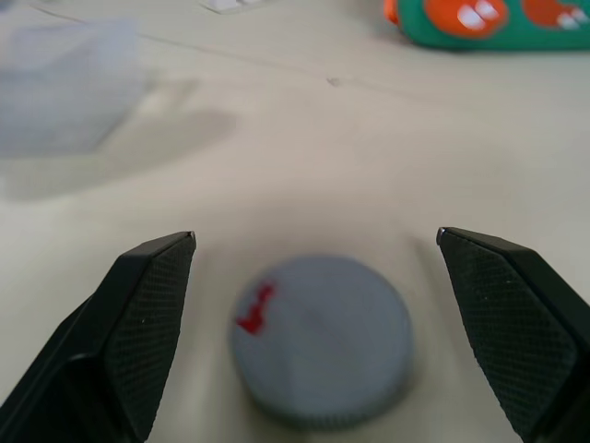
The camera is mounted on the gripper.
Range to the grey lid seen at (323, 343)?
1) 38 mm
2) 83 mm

2)

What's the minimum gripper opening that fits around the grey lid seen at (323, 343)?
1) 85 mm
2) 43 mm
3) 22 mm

2)

